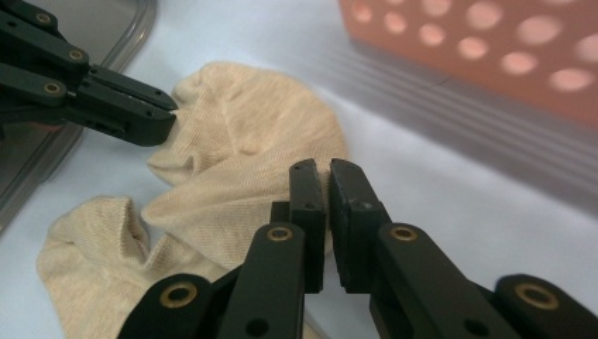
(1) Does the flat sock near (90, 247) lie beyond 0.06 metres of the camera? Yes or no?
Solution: Yes
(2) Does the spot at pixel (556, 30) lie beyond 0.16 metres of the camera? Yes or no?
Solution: No
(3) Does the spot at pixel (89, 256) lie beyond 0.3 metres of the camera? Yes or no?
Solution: No
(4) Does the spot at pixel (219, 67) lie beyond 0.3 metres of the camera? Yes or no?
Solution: No
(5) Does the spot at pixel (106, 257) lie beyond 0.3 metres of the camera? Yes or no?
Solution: No
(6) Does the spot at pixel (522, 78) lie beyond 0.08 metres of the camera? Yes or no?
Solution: Yes
